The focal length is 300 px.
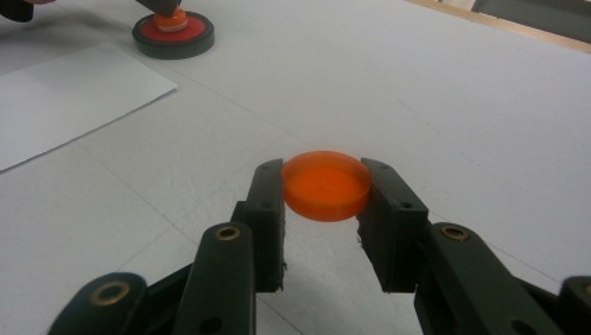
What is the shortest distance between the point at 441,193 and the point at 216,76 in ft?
0.60

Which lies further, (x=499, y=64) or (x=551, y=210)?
(x=499, y=64)

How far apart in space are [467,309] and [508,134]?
0.22 metres

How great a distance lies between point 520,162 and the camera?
19.9 centimetres

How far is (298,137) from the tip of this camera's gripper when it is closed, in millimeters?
91

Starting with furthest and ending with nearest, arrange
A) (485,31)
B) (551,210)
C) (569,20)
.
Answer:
(569,20)
(485,31)
(551,210)

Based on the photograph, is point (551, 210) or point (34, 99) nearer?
point (551, 210)

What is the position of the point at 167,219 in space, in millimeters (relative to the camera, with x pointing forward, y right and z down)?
(152, -64, 27)

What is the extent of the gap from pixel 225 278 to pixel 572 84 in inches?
13.96

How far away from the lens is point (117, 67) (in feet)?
0.79

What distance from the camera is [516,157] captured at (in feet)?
0.66

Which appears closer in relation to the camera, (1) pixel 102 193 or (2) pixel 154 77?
(1) pixel 102 193

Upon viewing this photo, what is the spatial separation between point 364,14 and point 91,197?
1.058 ft

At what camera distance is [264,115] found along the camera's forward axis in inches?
8.36

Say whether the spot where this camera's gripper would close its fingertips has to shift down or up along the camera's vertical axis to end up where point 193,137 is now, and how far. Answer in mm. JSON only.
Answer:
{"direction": "up", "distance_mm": 25}

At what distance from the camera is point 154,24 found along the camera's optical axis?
0.27 m

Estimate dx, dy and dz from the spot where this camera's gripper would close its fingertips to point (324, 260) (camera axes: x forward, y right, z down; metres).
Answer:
(0.031, 0.005, 0.038)

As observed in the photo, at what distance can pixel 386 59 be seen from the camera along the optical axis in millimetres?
277

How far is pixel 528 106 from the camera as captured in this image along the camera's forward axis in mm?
243

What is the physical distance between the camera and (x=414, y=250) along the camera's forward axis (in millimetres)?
72

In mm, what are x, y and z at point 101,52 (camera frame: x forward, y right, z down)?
(253, -163, -97)

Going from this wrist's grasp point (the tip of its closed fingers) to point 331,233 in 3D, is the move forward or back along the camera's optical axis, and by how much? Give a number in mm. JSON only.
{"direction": "forward", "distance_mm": 41}

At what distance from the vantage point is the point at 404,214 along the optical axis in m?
0.07

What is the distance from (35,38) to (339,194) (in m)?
0.32

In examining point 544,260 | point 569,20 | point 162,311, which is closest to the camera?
point 162,311

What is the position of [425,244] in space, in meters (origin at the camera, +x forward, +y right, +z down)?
(0.069, 0.030, 0.018)

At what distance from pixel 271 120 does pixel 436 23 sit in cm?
25.5
